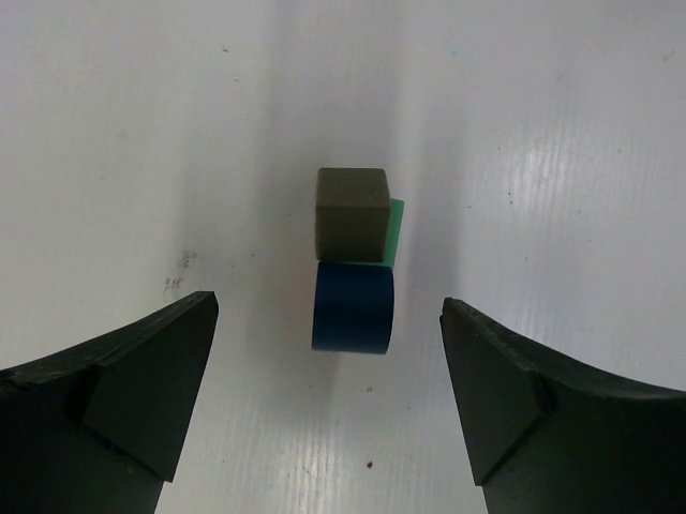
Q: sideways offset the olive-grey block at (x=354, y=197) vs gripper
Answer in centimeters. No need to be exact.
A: 1 centimeter to the right.
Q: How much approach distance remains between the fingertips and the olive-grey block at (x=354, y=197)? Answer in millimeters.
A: 40 millimeters.
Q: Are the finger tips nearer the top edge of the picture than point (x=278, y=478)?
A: Yes.
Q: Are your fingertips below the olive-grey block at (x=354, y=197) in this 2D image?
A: Yes.
